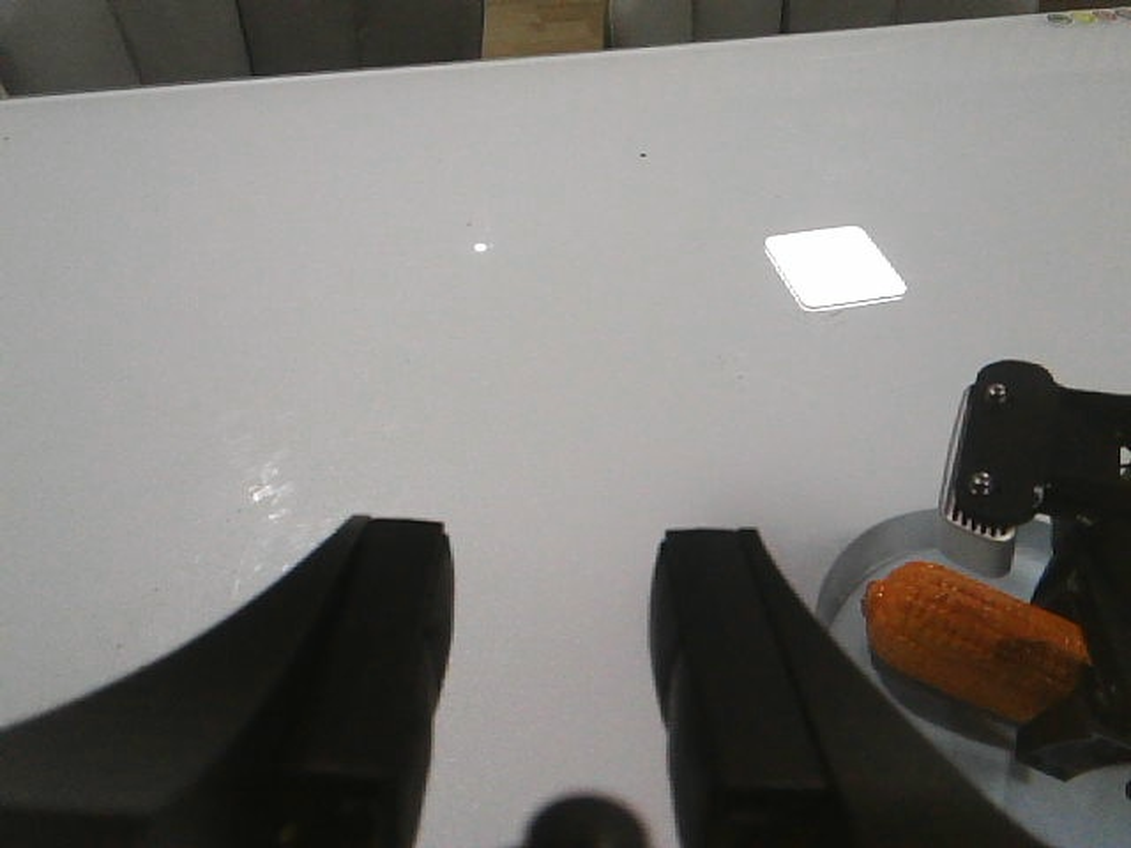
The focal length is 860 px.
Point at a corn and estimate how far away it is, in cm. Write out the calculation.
Location: (944, 628)
Opposite edges: (948, 693), (993, 589)
Apparent span = sqrt((993 - 948)^2 + (693 - 589)^2) = 113 px
Real span ≈ 4.8 cm
Depth = focal length * real span / apparent span = 860 * 4.8 / 113 = 36.5 cm
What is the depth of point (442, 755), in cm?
35.9
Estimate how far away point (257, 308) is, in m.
0.555
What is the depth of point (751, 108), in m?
0.763
